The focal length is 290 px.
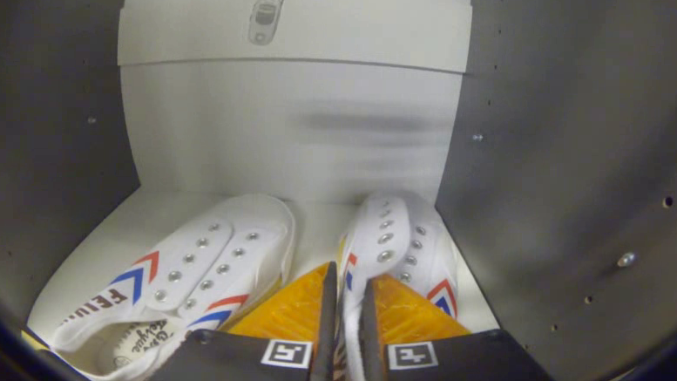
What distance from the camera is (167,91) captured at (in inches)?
8.76

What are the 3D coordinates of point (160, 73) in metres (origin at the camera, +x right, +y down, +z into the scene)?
(-0.174, -0.118, 0.212)

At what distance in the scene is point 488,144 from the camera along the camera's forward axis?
175mm

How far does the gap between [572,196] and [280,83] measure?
8.94 inches

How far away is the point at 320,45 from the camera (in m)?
0.204

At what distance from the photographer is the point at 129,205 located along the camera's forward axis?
25.4 centimetres

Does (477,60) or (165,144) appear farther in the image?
(165,144)

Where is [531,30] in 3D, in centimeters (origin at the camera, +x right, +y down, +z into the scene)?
(10.7, -9.9, 10.7)

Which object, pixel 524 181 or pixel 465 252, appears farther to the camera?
pixel 465 252

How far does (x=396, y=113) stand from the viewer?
238 mm

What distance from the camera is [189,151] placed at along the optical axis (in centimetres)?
26.0

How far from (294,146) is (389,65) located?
11.9 cm

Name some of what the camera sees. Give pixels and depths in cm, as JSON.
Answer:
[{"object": "shoe cabinet", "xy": [581, 116], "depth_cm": 8.5}]

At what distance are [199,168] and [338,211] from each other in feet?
0.502

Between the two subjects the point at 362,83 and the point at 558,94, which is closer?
the point at 558,94

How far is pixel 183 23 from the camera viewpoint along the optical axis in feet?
0.607

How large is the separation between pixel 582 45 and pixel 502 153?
3.74 inches

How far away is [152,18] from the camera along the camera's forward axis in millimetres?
178
